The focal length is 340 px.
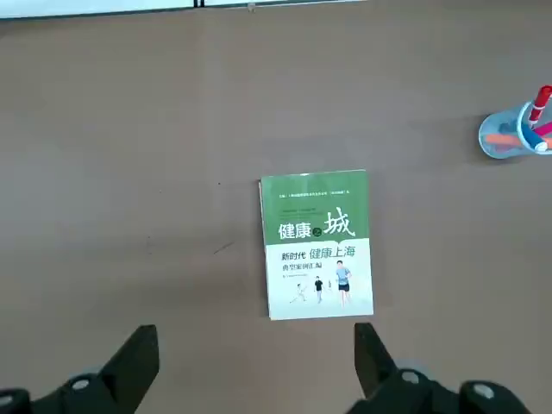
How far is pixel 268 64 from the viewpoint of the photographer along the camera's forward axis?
1.902 ft

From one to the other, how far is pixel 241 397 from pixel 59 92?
626 millimetres

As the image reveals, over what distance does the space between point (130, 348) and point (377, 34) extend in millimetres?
627

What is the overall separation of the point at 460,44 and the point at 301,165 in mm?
354

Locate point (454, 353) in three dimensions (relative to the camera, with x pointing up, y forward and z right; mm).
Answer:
(-265, 606, 326)

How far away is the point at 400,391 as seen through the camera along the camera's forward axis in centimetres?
8.9

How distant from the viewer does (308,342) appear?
1.966 feet

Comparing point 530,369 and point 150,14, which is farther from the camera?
point 530,369

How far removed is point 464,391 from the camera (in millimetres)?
94

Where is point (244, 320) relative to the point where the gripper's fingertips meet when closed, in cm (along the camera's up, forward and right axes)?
(-14.5, 44.0, -5.0)

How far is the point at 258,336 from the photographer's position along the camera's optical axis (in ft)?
1.958

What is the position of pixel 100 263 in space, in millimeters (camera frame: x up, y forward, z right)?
(-97, 586, -312)

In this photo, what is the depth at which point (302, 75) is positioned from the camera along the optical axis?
0.582 meters

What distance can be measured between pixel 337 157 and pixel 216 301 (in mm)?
333

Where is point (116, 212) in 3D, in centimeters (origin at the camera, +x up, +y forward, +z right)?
(-0.7, 58.3, -28.1)

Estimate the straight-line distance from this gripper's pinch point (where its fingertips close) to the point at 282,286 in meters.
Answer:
0.406

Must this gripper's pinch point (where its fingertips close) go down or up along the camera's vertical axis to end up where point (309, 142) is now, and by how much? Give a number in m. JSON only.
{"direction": "up", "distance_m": 0.170}

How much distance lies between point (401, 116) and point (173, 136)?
402 millimetres

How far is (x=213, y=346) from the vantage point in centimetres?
59.6

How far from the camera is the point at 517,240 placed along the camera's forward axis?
23.70 inches

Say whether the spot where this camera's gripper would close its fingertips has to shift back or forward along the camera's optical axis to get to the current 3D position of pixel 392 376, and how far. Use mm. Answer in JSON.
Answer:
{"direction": "back", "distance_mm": 57}

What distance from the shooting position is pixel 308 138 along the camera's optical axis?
0.586 meters

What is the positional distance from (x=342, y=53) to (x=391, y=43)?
87 mm
